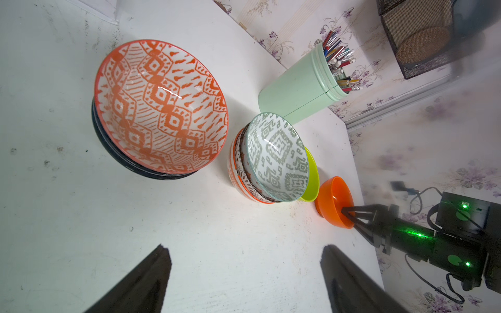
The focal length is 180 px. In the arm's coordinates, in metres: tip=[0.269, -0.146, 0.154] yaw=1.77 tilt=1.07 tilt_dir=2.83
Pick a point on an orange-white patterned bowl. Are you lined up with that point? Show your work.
Orange-white patterned bowl: pixel (160, 103)
Spot straight below the gripper: (159, 243)
Gap right in the picture ≈ -0.037 m
Gap up in the picture ≈ 0.136 m
Picture right, in the arm's axes = (cos(yaw), sin(yaw)) = (cos(1.77), sin(1.77)) = (-0.198, 0.980)
Picture up, in the arm's axes = (-sin(yaw), cos(yaw)) = (-0.980, -0.198)
Move = gap right × picture right + gap up × picture up = -0.037 × (-0.198, 0.980) + 0.136 × (-0.980, -0.198) = (-0.126, -0.063) m
Target = tip + move = (0.269, -0.146) + (-0.126, -0.063) = (0.143, -0.209) m
Length of the move = √((-0.126)² + (-0.063)²) = 0.141 m
Lined up (within 0.02 m)? 0.141 ≥ 0.02, so no
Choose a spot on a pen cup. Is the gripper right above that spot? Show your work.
Pen cup: pixel (305, 89)
Spot straight below the gripper: (159, 243)
Gap right in the picture ≈ 0.174 m
Gap up in the picture ≈ 0.235 m
Picture right, in the arm's axes = (cos(yaw), sin(yaw)) = (cos(1.77), sin(1.77)) = (-0.198, 0.980)
Picture up, in the arm's axes = (-sin(yaw), cos(yaw)) = (-0.980, -0.198)
Move = gap right × picture right + gap up × picture up = 0.174 × (-0.198, 0.980) + 0.235 × (-0.980, -0.198) = (-0.265, 0.124) m
Target = tip + move = (0.269, -0.146) + (-0.265, 0.124) = (0.004, -0.022) m
Length of the move = √((-0.265)² + 0.124²) = 0.293 m
Lined up (within 0.02 m)? 0.293 ≥ 0.02, so no
